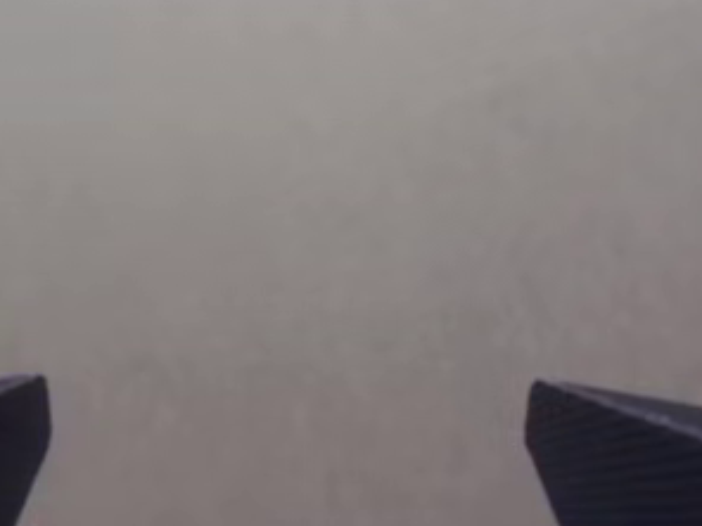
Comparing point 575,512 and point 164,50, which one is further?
point 164,50

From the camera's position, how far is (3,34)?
0.248 metres

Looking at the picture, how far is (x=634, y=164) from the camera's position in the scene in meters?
0.251

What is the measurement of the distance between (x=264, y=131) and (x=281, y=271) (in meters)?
0.045

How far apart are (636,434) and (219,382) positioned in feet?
0.496

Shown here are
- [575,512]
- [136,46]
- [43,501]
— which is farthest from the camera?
[136,46]

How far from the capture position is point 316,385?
0.222m

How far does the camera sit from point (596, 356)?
23.1 centimetres

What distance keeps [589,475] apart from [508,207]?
154 mm

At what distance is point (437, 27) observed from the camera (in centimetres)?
26.1

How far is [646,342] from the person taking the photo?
23.3 centimetres

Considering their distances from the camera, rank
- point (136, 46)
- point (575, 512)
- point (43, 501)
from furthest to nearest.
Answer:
point (136, 46) → point (43, 501) → point (575, 512)

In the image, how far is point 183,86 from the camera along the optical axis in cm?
24.7

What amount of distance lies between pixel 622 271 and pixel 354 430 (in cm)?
9.4

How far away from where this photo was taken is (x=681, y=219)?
24.7 centimetres

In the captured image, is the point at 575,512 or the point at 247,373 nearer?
the point at 575,512

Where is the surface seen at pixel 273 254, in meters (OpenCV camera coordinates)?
(-0.022, -0.002, 0.232)

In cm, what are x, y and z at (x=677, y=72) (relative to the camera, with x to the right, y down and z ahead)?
(11.4, -6.4, 26.4)

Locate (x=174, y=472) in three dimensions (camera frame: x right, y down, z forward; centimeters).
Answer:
(-4.6, 5.7, 21.2)

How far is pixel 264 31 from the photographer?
255mm

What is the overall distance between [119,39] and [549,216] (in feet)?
0.482

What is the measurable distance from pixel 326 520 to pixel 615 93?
0.533 feet
